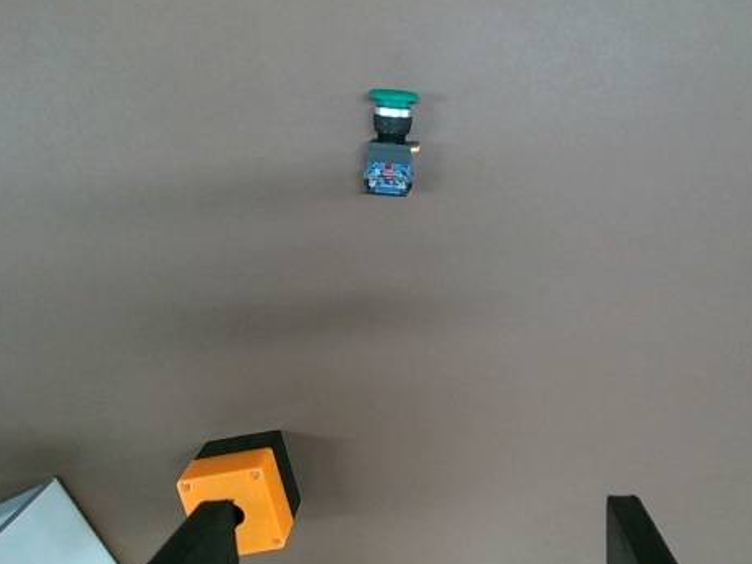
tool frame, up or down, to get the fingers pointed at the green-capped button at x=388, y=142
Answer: up
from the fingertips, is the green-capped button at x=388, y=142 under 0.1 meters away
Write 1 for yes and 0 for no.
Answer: 0
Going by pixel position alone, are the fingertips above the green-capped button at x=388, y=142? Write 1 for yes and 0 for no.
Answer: 0
